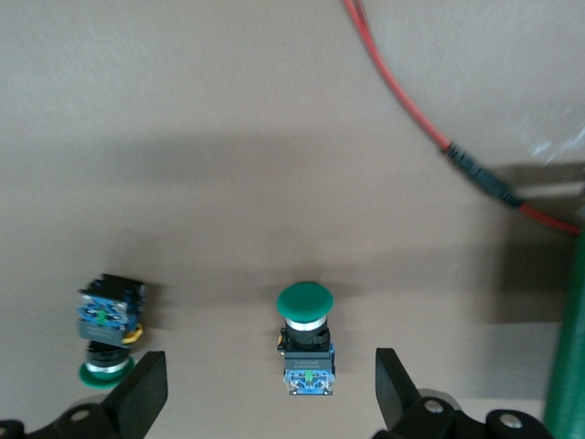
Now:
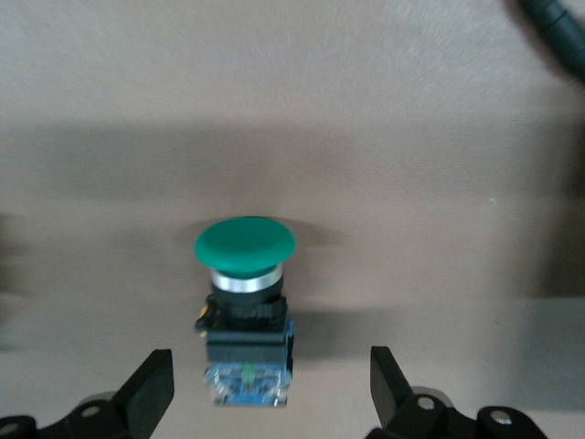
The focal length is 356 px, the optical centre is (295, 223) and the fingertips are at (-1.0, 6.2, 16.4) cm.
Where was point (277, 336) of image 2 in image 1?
[325, 353]
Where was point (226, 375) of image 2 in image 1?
[295, 377]
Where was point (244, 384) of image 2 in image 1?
[306, 382]
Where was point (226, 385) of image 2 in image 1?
[296, 382]
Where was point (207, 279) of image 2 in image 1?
[283, 321]
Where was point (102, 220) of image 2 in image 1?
[217, 287]
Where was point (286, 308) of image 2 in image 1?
[329, 337]
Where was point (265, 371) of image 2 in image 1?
[319, 374]
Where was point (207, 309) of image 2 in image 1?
[282, 338]
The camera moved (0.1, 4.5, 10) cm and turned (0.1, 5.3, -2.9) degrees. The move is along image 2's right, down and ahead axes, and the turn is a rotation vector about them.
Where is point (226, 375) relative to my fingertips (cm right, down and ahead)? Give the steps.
In image 1: (295, 377)
Lens distortion: small, but the shift is too small to rely on once the turn is undone
Estimated depth ≈ 14.7 cm
Right of the camera = (x - centre x) · depth / focal length = (226 - 295) · 14.7 / 356 = -2.8 cm
Down from the camera = (y - centre y) · depth / focal length = (375 - 223) · 14.7 / 356 = 6.3 cm
Offset = (right, down, depth) - fingertips = (-2.8, 6.3, 14.7) - (-1.0, 6.2, 16.4) = (-1.8, 0.1, -1.7) cm
Would closing now pinch that exact spot? yes
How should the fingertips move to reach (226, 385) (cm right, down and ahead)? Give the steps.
In image 1: (296, 382)
Lens distortion: small
Corrected for the turn = (296, 382) rotated by (-0.1, -5.3, 2.9) degrees = (255, 383)
Shift in x = 255 - 226 = 29 px
Pixels from centre = 255 - 295 = -40 px
Depth = (focal length · move right - pixels from centre · move ahead) / shift = (356 · 0.1 - (-40) · 10) / 29 = (35.6 - (-400)) / 29 = 435.6 / 29 = 15.0 cm
Right of the camera = (x - centre x) · depth / focal length = (226 - 295) · 15.0 / 356 = -2.9 cm
Down from the camera = (y - centre y) · depth / focal length = (385 - 223) · 15.0 / 356 = 6.8 cm
Offset = (right, down, depth) - fingertips = (-2.9, 6.8, 15.0) - (-1.0, 6.2, 16.4) = (-1.9, 0.6, -1.4) cm
Would closing now pinch that exact spot? yes
